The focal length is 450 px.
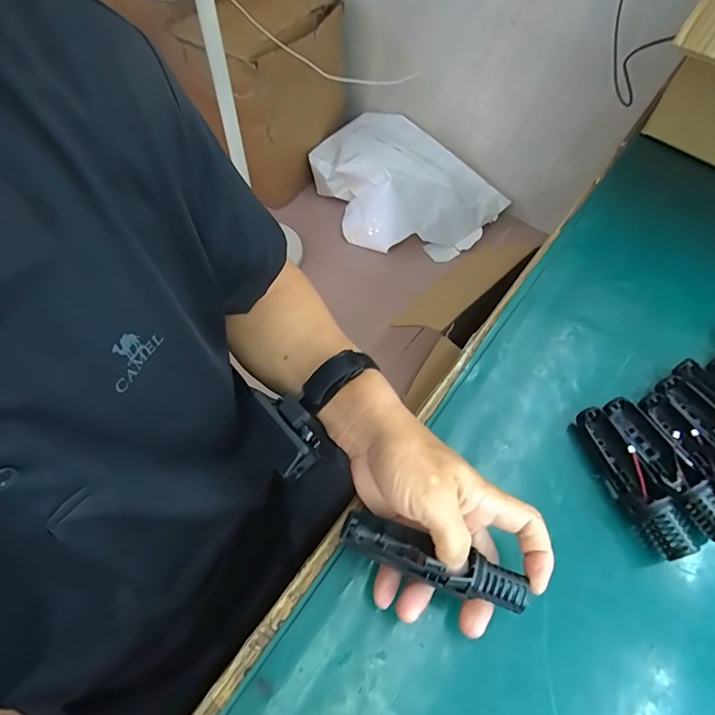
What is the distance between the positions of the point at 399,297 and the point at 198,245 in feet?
4.193

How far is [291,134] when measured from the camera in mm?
1504

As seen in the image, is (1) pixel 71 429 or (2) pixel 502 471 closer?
(1) pixel 71 429

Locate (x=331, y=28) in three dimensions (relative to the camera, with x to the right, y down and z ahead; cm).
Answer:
(-8.3, -106.8, 147.3)

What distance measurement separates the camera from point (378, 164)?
152.6 centimetres

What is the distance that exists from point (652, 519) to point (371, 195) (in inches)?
54.86

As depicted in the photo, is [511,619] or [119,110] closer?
[119,110]

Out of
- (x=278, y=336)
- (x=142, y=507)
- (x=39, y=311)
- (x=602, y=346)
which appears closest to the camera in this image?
(x=39, y=311)

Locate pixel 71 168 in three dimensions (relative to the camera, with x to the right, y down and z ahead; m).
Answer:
(-0.125, -0.082, 0.198)

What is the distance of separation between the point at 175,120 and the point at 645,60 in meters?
1.027

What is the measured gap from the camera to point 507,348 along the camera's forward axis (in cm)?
44.7

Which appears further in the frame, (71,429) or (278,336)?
(278,336)

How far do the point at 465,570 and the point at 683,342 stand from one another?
0.337m

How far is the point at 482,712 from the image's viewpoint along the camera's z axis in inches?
11.45

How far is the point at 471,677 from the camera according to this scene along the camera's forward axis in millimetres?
301

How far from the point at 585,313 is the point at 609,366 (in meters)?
0.069

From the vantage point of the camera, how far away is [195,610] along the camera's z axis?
0.425 m

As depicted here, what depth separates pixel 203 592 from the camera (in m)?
0.423

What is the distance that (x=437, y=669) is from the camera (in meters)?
0.302

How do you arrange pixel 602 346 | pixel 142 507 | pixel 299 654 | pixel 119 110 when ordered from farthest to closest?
pixel 602 346 → pixel 299 654 → pixel 142 507 → pixel 119 110

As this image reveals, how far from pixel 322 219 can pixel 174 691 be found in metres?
1.491

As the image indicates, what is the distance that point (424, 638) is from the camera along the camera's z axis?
31.1 centimetres

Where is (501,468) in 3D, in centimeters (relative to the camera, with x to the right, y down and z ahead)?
(12.0, 9.3, 38.0)
